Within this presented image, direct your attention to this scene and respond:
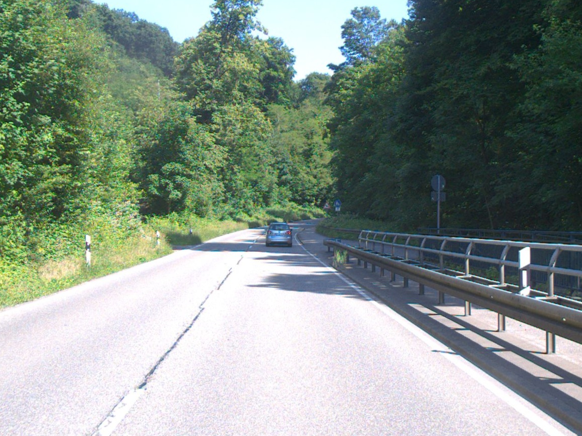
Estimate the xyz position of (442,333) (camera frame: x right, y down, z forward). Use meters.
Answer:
(2.13, 1.55, 11.49)

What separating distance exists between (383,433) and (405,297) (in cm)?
1067

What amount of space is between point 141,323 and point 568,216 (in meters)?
23.4

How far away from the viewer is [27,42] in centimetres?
1943

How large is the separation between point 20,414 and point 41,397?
2.13 ft

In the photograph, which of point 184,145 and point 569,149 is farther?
point 184,145

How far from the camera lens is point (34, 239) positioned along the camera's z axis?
2247 centimetres

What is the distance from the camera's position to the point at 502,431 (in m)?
6.29

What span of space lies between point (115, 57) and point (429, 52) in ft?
68.7

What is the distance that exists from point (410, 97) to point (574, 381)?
40.4 meters

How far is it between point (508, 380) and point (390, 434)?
249 cm

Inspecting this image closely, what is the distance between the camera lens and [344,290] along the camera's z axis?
1932 centimetres

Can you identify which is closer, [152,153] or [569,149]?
[569,149]

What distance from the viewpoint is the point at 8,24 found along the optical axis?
1825 cm

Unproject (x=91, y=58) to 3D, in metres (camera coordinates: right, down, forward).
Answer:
(-5.60, -4.27, 22.79)

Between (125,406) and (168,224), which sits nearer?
(125,406)

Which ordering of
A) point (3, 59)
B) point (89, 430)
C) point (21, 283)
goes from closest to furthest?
point (89, 430) → point (21, 283) → point (3, 59)

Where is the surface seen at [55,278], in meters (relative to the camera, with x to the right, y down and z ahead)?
(-5.98, 1.45, 20.53)

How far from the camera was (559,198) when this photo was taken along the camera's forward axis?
96.6ft

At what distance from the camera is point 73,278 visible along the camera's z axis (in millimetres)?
21294

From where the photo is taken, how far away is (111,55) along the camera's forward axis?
76.4 ft

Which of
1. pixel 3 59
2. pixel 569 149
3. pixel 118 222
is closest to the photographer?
pixel 3 59

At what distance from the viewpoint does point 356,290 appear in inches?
755
